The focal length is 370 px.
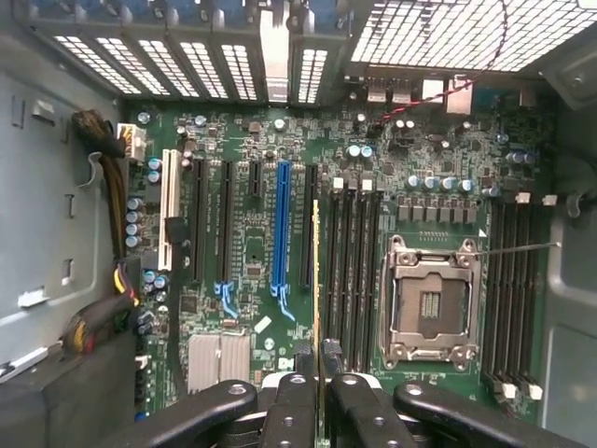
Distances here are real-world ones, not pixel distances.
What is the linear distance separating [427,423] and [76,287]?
0.21m

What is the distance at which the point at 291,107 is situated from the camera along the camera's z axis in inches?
10.79

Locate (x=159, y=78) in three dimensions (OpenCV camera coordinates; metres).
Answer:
(-0.086, -0.094, 0.228)

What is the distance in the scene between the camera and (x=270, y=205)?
0.28 metres

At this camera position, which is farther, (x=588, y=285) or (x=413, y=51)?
(x=588, y=285)

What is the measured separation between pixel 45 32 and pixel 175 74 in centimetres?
6.6

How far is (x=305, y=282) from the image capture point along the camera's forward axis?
0.27 meters

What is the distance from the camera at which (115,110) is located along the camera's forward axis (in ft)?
0.86

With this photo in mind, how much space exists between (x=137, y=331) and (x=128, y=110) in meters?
0.16

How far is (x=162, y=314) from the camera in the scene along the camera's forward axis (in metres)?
0.28

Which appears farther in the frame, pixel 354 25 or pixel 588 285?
pixel 588 285

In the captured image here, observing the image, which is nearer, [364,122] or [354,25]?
[354,25]

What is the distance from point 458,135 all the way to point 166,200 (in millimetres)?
222

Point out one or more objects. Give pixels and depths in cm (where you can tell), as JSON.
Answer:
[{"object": "board", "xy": [252, 252], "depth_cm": 27.6}, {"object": "ram", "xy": [315, 280]}, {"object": "square socket", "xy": [431, 303], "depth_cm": 28.0}]

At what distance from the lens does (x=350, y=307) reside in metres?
0.28

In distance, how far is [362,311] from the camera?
0.911ft

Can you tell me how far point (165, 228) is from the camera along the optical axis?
0.25 metres

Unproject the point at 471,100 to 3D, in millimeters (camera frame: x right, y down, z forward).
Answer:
(130, -96, 272)
